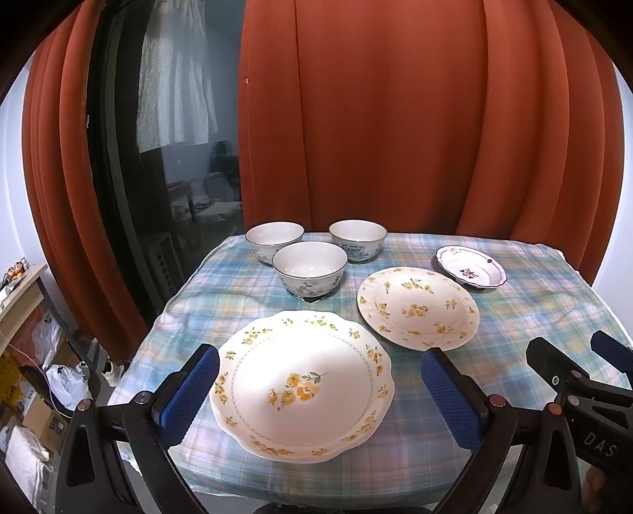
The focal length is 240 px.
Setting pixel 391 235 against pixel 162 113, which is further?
pixel 162 113

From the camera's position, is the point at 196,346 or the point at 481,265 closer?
the point at 196,346

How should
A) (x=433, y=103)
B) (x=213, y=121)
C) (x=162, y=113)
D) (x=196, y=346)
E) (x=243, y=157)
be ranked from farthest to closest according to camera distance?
(x=213, y=121) → (x=162, y=113) → (x=243, y=157) → (x=433, y=103) → (x=196, y=346)

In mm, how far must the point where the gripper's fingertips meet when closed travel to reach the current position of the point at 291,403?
166

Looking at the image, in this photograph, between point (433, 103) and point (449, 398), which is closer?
point (449, 398)

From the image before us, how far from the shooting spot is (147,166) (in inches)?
34.66

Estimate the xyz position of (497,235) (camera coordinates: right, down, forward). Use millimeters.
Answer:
(579, -131, 630)

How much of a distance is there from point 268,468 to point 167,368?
0.657 ft

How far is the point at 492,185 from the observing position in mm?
521

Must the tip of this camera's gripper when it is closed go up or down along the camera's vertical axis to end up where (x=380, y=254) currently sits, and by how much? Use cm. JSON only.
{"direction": "up", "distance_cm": 8.5}

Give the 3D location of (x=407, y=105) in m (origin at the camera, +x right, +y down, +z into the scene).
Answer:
(0.210, -0.404, 0.443)

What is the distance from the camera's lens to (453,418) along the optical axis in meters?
0.069

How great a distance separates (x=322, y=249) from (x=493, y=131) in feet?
1.796

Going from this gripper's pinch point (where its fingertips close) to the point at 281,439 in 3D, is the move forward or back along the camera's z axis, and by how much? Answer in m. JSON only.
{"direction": "forward", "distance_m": 0.075}

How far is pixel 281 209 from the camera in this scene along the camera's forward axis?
62.6 cm

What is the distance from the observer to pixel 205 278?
476mm

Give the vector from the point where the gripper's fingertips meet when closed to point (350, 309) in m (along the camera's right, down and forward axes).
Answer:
(0.052, 0.020, 0.263)

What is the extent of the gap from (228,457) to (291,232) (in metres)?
0.447

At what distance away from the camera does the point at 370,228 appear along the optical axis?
1.775 feet

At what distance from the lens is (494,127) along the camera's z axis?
413mm

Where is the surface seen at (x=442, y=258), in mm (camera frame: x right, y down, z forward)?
(271, -39, 488)

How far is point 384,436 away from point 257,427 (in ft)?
0.447

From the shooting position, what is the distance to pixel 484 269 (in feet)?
1.574

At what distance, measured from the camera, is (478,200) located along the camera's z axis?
1.810 ft

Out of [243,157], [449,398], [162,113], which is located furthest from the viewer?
[162,113]

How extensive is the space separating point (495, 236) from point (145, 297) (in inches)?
62.06

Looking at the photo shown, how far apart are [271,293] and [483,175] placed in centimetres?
60.7
